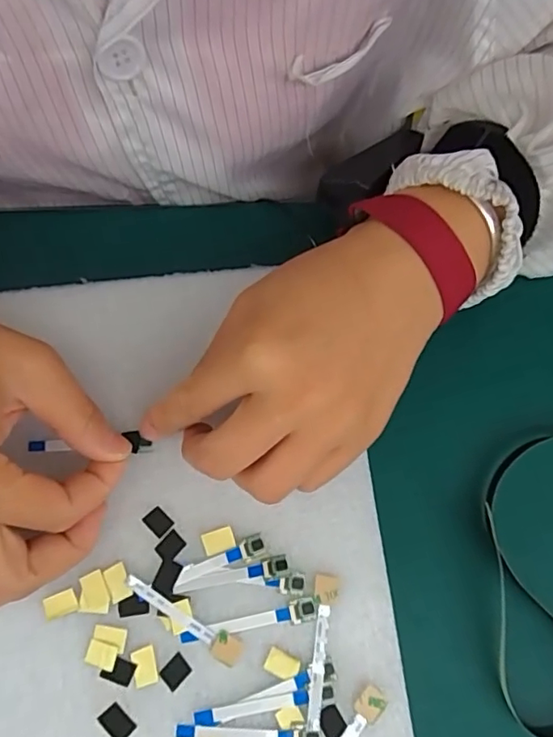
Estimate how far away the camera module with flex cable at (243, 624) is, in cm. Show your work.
Opposite edges: (182, 643), (316, 605)
True size ≈ 6.1 cm
Apparent size = √((316 − 182)² + (643 − 605)²) = 139 px
Focal length ≈ 540 px
Distance from the camera = focal length × true size ÷ apparent size = 540 × 6.1 ÷ 139 = 23.7 cm
